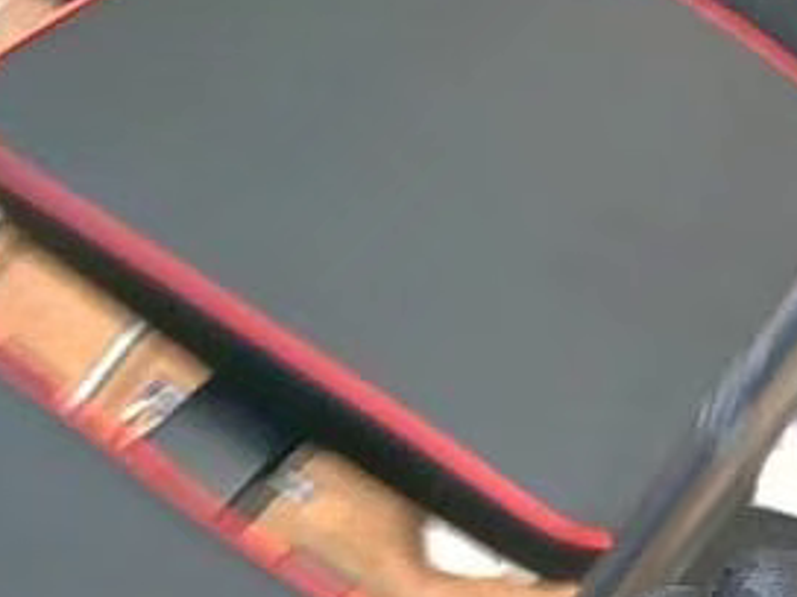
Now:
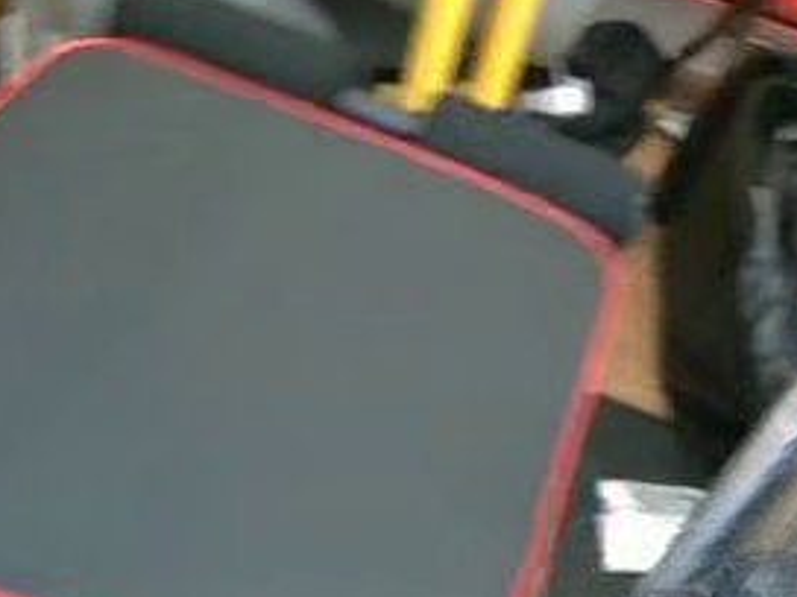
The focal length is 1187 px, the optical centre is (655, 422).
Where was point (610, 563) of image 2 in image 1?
[758, 498]
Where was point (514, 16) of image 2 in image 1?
out of view
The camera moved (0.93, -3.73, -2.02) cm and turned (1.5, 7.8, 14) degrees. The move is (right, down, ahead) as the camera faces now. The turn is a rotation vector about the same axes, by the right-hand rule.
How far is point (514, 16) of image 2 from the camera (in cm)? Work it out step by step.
Same point in image 1: out of view, so can't triangulate
Depth by eye ≈ 109.3 cm
